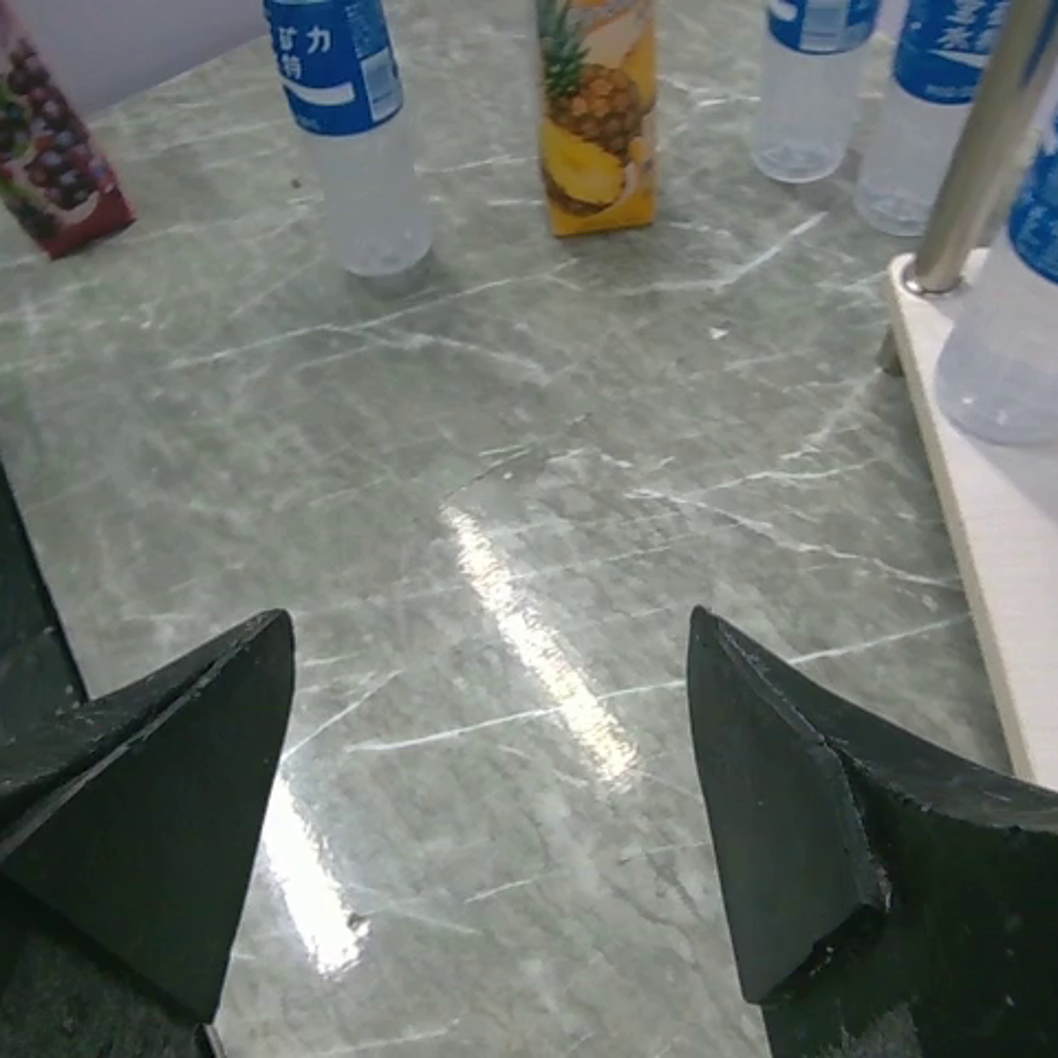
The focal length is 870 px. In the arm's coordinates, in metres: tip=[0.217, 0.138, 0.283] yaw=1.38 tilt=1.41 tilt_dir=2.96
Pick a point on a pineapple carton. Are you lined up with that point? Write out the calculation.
Pineapple carton: pixel (596, 42)
Spot straight below the gripper: (578, 880)
Error right in the image ≈ 0.032 m
Error up in the image ≈ 0.400 m
Image right, in the arm's axes = (cos(yaw), sin(yaw)) = (cos(1.38), sin(1.38)) = (0.190, 0.982)
Image up, in the arm's axes = (-sin(yaw), cos(yaw)) = (-0.982, 0.190)
Move = error right * image right + error up * image up = 0.032 * (0.190, 0.982) + 0.400 * (-0.982, 0.190) = (-0.387, 0.107) m
New position = tip + move = (0.217, 0.138) + (-0.387, 0.107) = (-0.170, 0.245) m
Distance to move = sqrt((-0.387)^2 + 0.107^2) = 0.402 m
Lined up (within 0.02 m)? 0.402 >= 0.02, so no
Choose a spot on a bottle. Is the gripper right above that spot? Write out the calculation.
Bottle: pixel (340, 78)
Spot straight below the gripper: (578, 880)
Error right in the image ≈ -0.105 m
Error up in the image ≈ 0.378 m
Image right, in the arm's axes = (cos(yaw), sin(yaw)) = (cos(1.38), sin(1.38)) = (0.190, 0.982)
Image up, in the arm's axes = (-sin(yaw), cos(yaw)) = (-0.982, 0.190)
Move = error right * image right + error up * image up = -0.105 * (0.190, 0.982) + 0.378 * (-0.982, 0.190) = (-0.391, -0.031) m
New position = tip + move = (0.217, 0.138) + (-0.391, -0.031) = (-0.174, 0.107) m
Distance to move = sqrt((-0.391)^2 + (-0.031)^2) = 0.392 m
Lined up (within 0.02 m)? 0.392 >= 0.02, so no
